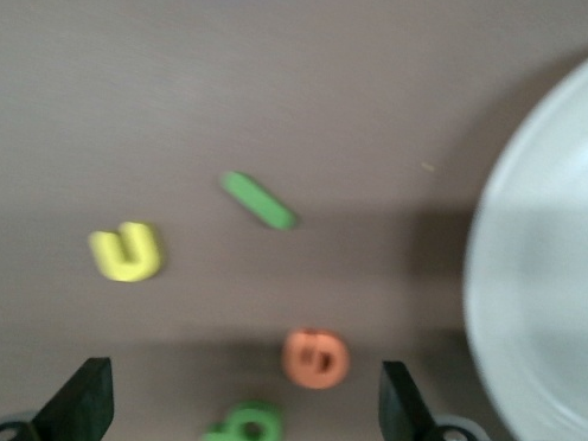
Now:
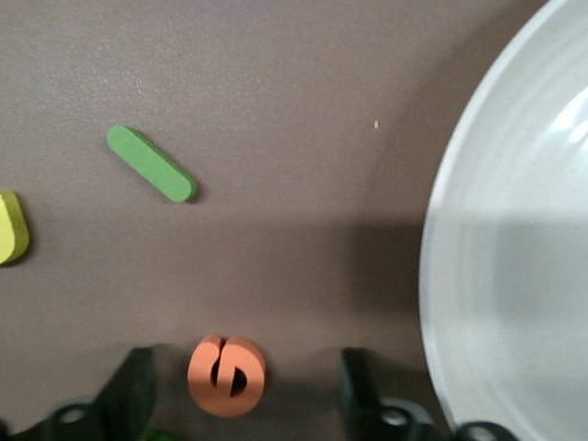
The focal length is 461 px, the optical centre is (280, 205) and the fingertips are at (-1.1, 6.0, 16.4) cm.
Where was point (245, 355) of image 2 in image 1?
[327, 342]
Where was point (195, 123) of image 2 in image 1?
[291, 168]
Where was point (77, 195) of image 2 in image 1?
[200, 224]
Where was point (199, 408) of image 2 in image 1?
[292, 382]
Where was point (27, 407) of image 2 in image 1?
[162, 384]
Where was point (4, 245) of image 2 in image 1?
[144, 264]
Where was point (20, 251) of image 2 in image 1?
[157, 268]
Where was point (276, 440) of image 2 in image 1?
[356, 403]
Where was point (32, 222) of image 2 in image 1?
[165, 246]
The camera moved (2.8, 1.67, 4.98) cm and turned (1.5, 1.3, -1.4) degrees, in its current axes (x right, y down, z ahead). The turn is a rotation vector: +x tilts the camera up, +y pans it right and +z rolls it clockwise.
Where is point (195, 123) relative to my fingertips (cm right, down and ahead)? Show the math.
Same point in image 1: (291, 168)
Lens distortion: small
Corrected for the turn = (291, 168) rotated by (-1.5, -1.3, 1.4) degrees = (281, 180)
Disparity in x = 281 - 195 = 86 px
Pixels from centre = 281 - 280 = 1 px
Depth = (focal length * move right - pixels from centre * move ahead) / disparity = (461 * 2.8 - 1 * 4.98) / 86 = (1290.8 - 4.98) / 86 = 1285.82 / 86 = 15.0 cm
Right of the camera = (x - centre x) * depth / focal length = (195 - 280) * 15.0 / 461 = -2.8 cm
Down from the camera = (y - centre y) * depth / focal length = (123 - 205) * 15.0 / 461 = -2.7 cm
Offset = (right, down, depth) - fingertips = (-2.8, -2.7, 15.0) - (-1.1, 6.0, 16.4) = (-1.7, -8.7, -1.4) cm
If I closed now, would that point be between the fingertips? no
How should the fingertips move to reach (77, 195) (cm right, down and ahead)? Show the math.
Same point in image 1: (200, 224)
Lens distortion: small
Corrected for the turn = (200, 224) rotated by (-1.5, -1.3, 1.4) degrees = (188, 234)
Disparity in x = 188 - 77 = 111 px
Pixels from centre = 188 - 280 = -92 px
Depth = (focal length * move right - pixels from centre * move ahead) / disparity = (461 * 2.8 - (-92) * 4.98) / 111 = (1290.8 - (-458.16)) / 111 = 1748.96 / 111 = 15.8 cm
Right of the camera = (x - centre x) * depth / focal length = (77 - 280) * 15.8 / 461 = -7.0 cm
Down from the camera = (y - centre y) * depth / focal length = (195 - 205) * 15.8 / 461 = -0.3 cm
Offset = (right, down, depth) - fingertips = (-7.0, -0.3, 15.8) - (-1.1, 6.0, 16.4) = (-5.9, -6.3, -0.6) cm
If I closed now, would that point be between the fingertips? no
